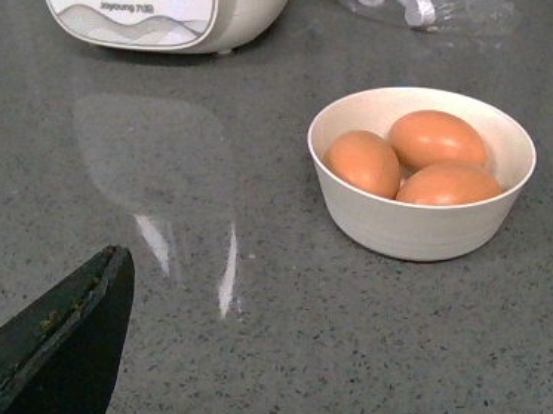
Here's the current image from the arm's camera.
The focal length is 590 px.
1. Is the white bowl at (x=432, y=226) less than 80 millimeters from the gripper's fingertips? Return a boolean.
false
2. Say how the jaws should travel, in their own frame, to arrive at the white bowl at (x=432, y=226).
right 46 millimeters / down 106 millimeters / forward 139 millimeters
